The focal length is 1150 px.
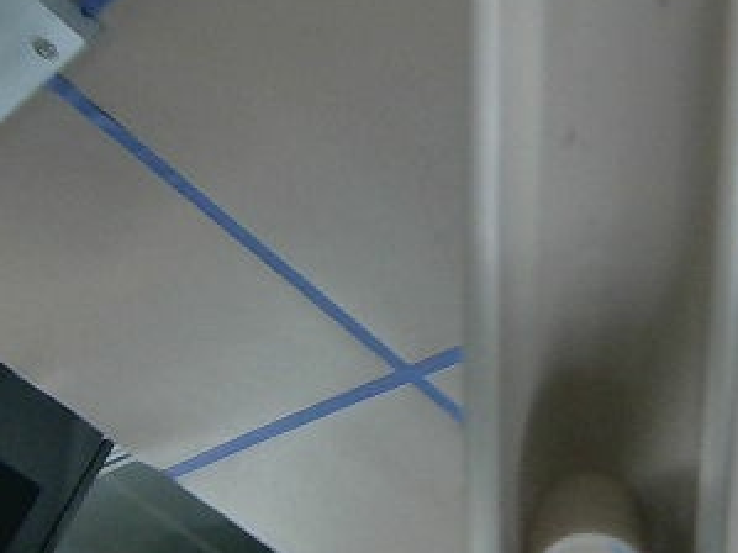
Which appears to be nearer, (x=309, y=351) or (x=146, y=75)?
(x=146, y=75)

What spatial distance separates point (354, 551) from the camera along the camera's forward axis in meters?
0.762

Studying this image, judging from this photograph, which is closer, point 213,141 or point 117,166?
point 213,141

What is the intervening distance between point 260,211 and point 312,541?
12.35 inches

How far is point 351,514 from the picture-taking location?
72.5cm

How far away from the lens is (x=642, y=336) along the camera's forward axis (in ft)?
0.440

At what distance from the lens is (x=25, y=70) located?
49.9 cm

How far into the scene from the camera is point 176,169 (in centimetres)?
53.1

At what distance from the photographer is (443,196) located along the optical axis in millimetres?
488

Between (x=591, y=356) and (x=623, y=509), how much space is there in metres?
0.020

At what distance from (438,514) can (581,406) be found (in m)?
0.569

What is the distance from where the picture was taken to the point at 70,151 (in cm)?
54.6

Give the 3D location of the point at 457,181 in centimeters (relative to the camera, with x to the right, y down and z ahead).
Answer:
(3.7, -4.0, 47.8)

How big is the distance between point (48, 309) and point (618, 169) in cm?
56.3

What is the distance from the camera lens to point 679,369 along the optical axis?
0.438ft

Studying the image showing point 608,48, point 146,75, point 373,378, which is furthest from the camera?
point 373,378

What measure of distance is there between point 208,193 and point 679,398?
42.0 cm

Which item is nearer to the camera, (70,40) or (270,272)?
(70,40)

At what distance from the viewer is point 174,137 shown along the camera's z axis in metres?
0.514

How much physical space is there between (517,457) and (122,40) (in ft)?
1.245

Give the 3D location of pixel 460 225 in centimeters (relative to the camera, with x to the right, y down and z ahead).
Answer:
(4.0, -2.2, 49.8)

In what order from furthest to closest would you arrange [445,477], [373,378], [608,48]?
[445,477] → [373,378] → [608,48]

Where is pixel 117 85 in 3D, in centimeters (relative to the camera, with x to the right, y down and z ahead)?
(-10.7, -8.2, 50.1)
